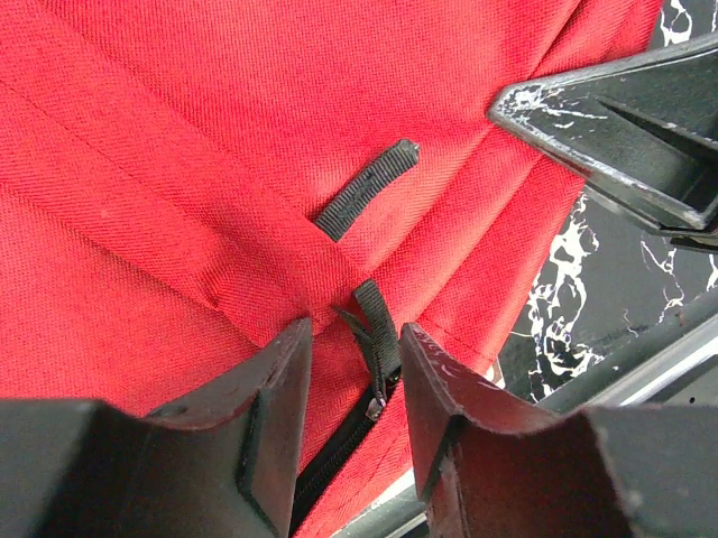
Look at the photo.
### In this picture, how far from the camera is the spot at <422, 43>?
~148 mm.

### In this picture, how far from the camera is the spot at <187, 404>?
~76 mm.

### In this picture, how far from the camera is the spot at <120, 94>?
~124 mm.

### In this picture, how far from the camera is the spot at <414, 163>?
~156 mm.

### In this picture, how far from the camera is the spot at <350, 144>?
~154 mm.

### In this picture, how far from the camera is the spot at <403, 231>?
~163 mm.

